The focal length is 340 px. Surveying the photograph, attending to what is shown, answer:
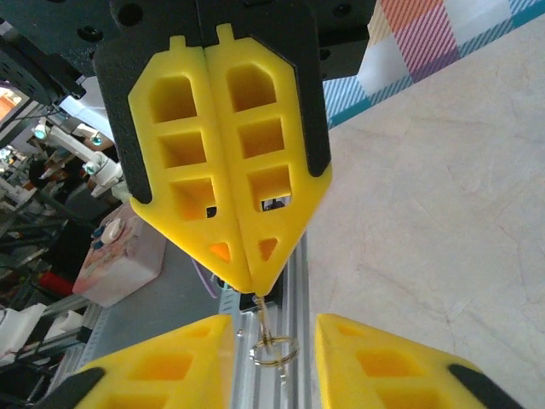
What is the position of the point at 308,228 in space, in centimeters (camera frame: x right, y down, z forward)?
(6.2, 3.6, 51.7)

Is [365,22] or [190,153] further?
[365,22]

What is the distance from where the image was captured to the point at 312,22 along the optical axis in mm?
77

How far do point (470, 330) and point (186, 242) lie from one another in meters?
0.314

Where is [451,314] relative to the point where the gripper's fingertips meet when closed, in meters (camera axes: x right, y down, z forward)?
(0.174, 0.070, 0.226)

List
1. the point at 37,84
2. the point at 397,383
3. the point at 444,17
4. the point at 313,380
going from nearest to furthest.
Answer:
the point at 397,383 → the point at 37,84 → the point at 313,380 → the point at 444,17

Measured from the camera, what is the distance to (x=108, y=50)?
0.259 feet

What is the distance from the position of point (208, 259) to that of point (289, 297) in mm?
382

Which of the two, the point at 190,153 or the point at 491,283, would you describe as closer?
the point at 190,153

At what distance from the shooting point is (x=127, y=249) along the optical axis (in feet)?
2.151

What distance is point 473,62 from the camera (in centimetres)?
53.0

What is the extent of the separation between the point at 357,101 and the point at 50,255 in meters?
3.050

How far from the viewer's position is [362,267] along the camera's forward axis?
0.413 m

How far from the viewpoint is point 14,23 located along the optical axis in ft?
0.278

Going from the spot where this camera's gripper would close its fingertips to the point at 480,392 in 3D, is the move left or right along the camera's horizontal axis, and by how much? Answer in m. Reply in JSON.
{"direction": "right", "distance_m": 0.034}

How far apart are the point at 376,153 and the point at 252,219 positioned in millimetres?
489

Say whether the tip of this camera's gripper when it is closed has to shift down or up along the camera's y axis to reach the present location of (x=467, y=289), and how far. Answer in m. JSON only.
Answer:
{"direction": "down", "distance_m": 0.047}

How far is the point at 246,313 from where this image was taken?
48.2 centimetres

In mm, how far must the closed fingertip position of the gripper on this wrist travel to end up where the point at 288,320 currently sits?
355

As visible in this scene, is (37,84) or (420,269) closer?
(37,84)

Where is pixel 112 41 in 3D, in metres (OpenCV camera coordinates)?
(-0.037, -0.039, 0.079)

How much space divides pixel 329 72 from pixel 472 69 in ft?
1.703

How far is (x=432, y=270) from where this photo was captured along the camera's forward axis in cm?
35.7

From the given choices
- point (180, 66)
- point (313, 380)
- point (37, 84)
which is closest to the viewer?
point (180, 66)

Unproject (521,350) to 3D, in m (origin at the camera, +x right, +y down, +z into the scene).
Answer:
(0.206, 0.118, 0.270)

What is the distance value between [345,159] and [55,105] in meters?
0.420

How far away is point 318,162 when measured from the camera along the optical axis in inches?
3.25
